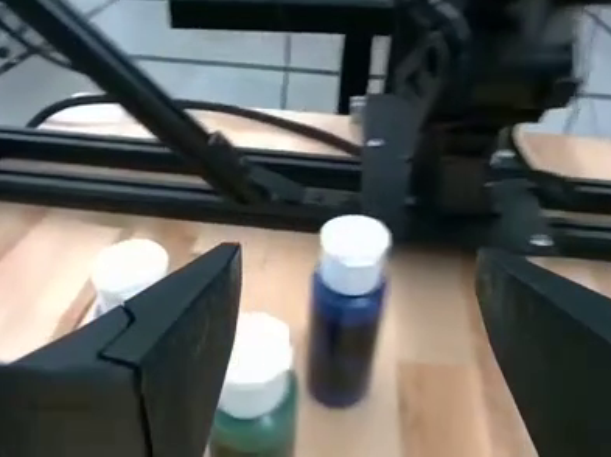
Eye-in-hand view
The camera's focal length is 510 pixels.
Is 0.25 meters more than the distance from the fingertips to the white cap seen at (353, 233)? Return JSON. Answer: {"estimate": true}
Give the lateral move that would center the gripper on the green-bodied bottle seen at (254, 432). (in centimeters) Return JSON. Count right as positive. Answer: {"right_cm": -3.0}
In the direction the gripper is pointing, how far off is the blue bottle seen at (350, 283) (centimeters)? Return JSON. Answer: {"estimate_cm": 8.1}
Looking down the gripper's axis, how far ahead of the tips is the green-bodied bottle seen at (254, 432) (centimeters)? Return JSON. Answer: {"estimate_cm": 2.9}
